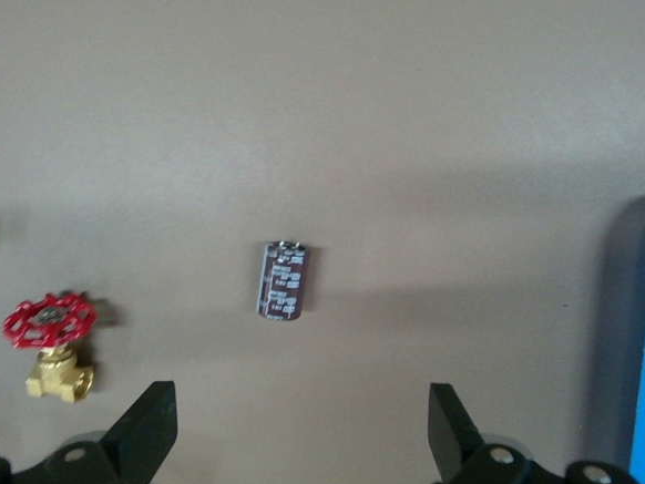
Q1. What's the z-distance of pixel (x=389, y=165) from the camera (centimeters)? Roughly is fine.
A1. 28

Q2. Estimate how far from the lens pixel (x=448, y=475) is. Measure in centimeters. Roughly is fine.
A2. 12

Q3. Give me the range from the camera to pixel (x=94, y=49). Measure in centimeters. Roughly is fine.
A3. 28

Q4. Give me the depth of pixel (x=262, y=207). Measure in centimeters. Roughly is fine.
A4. 29

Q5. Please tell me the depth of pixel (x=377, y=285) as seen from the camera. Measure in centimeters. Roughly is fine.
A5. 29

